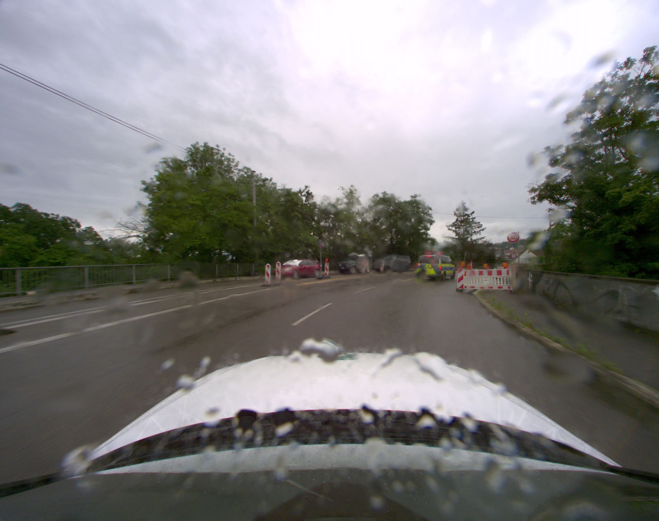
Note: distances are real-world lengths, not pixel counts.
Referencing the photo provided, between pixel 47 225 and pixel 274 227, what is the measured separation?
146 feet

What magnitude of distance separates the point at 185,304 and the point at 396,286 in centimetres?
1054

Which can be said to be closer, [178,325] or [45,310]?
[178,325]

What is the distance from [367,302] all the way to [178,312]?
19.7 feet

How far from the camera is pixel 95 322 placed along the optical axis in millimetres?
5929

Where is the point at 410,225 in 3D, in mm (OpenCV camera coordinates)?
(10042, -4365, 32543)

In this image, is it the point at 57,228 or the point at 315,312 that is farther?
the point at 57,228

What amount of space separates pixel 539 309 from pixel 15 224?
60483 millimetres

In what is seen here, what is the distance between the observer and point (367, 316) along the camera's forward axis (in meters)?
6.63

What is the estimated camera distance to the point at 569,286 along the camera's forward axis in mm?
6712

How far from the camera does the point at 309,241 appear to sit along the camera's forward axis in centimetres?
2477

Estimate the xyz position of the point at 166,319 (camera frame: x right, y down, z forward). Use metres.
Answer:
(-4.28, 1.52, 6.31)

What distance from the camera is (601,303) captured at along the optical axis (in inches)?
222

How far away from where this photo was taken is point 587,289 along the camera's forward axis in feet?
19.9

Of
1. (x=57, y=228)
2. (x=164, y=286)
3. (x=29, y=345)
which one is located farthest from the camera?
(x=57, y=228)

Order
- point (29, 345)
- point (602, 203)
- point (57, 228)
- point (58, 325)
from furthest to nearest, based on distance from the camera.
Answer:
point (57, 228)
point (602, 203)
point (58, 325)
point (29, 345)

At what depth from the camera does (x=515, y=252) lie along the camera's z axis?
715 inches

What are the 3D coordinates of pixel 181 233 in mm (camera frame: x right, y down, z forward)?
(-9117, -1523, 14693)

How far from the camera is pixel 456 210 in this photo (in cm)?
4758

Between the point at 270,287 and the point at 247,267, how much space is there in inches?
374

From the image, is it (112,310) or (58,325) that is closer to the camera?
(58,325)

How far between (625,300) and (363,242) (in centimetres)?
3029

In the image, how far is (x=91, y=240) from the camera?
2019 inches
